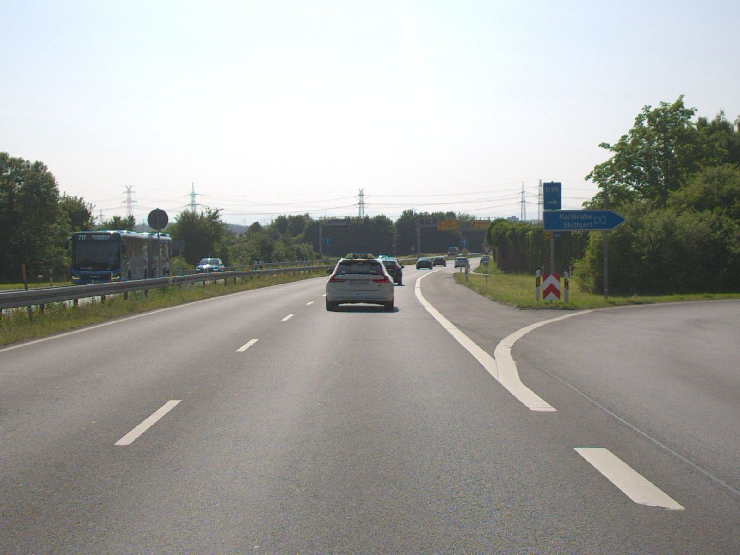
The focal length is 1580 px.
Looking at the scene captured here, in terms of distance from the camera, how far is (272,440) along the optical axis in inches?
514

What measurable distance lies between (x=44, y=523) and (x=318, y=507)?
165 centimetres

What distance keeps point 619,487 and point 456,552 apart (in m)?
2.57

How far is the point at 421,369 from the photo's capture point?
2093 cm

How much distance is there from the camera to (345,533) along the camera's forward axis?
879 centimetres

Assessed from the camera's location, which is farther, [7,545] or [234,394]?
[234,394]

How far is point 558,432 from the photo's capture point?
13.8 m

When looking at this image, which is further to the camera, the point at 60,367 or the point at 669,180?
the point at 669,180

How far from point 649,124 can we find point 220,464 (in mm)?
66957

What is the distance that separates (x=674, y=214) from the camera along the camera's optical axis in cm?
6411

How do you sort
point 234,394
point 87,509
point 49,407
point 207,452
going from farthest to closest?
1. point 234,394
2. point 49,407
3. point 207,452
4. point 87,509

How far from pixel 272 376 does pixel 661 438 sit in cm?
729

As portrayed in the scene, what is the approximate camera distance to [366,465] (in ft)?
37.7

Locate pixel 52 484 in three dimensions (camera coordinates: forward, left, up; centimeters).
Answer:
(1046, 209, -136)

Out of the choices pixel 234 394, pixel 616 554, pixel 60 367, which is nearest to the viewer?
pixel 616 554

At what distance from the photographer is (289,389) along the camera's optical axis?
17822 millimetres

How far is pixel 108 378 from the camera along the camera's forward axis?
19093 mm

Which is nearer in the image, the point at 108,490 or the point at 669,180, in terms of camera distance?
the point at 108,490

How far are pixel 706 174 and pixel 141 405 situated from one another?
6097cm

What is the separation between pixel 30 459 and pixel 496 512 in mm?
3948

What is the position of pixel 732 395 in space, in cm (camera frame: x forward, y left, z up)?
(1805, -413, -133)

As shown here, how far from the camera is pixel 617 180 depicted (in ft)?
253

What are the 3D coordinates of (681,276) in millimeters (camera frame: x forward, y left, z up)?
(63414, -12476, 42)
